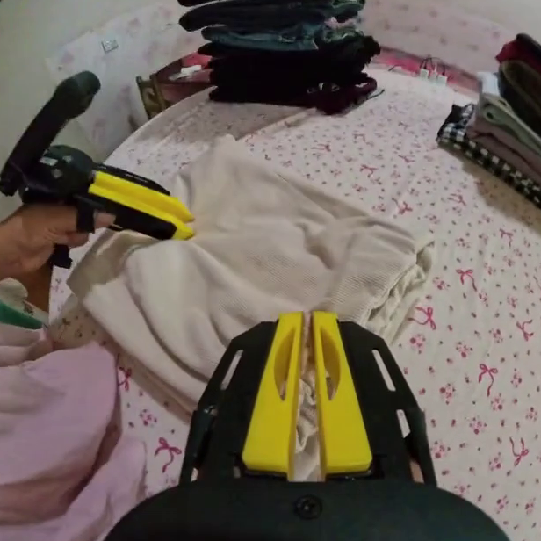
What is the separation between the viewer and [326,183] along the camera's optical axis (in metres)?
0.355

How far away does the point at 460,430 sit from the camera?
15.2cm

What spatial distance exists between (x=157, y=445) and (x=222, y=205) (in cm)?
28.2

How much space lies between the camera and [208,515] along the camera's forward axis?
35 mm

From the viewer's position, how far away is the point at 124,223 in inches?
9.67

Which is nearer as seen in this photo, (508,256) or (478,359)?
(478,359)

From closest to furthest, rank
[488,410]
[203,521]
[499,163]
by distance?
1. [203,521]
2. [488,410]
3. [499,163]

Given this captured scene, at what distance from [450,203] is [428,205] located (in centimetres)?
4.7

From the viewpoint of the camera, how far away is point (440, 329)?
212mm

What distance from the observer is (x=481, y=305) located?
21.7cm

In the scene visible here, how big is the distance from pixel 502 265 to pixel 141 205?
0.453 metres

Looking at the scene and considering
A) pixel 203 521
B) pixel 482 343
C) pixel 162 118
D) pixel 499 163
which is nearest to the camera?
pixel 203 521

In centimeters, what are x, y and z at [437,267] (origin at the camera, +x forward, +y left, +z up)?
(25.3, -19.8, 1.1)

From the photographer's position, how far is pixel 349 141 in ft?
1.385

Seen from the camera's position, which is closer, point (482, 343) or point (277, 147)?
point (482, 343)

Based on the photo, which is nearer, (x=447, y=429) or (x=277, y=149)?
(x=447, y=429)

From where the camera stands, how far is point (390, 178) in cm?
35.1

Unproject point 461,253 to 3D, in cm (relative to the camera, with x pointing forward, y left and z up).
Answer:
(26.0, -24.4, 3.3)

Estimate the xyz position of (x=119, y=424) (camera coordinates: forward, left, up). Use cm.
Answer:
(20.8, 17.3, -15.6)

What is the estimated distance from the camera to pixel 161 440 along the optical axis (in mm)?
195

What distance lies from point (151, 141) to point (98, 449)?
641 millimetres

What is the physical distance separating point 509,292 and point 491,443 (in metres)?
0.191

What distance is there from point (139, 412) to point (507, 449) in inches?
15.45
